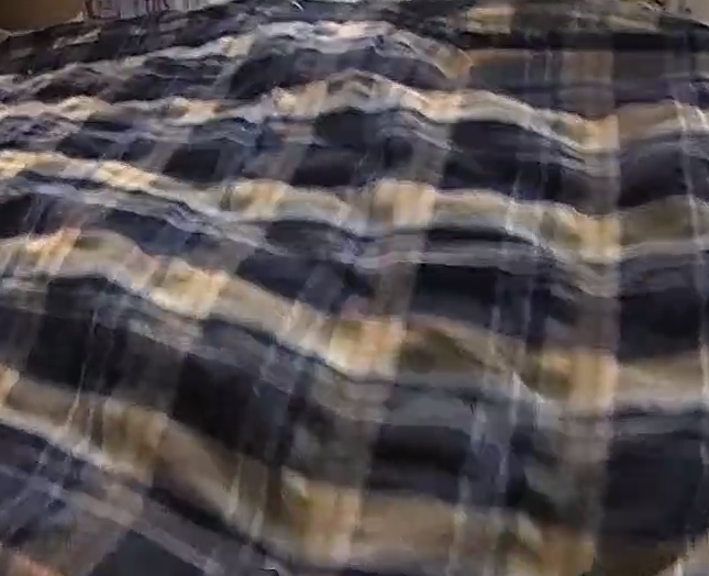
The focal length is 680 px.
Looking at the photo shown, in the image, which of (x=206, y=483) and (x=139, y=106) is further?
(x=139, y=106)

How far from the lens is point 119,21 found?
0.966 feet

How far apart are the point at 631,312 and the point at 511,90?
9.5 cm

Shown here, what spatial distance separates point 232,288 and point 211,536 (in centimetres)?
6.2

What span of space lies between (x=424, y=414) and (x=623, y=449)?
0.135ft

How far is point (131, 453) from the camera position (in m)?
0.139

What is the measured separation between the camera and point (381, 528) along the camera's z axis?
0.125 m

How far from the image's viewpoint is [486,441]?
131 mm

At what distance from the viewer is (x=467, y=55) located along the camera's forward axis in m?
0.222

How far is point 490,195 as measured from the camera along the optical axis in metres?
0.174

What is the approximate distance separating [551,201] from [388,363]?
6.2 cm

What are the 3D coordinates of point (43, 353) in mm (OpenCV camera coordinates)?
(-78, 13, 156)

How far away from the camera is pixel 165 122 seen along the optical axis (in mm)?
226

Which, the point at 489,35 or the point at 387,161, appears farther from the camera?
the point at 489,35

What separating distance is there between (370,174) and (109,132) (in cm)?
10.2

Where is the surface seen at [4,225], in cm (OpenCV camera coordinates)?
(-10.9, -2.4, 19.2)

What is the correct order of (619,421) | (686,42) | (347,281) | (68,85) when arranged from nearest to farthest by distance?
(619,421)
(347,281)
(686,42)
(68,85)

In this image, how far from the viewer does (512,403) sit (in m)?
0.135

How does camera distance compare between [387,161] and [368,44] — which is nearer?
[387,161]

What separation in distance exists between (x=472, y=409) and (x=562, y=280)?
3.9 centimetres

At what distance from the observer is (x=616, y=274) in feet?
0.486

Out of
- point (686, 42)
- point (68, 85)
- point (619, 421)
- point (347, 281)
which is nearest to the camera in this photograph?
point (619, 421)

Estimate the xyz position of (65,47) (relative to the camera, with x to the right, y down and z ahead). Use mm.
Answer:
(-141, -122, 295)
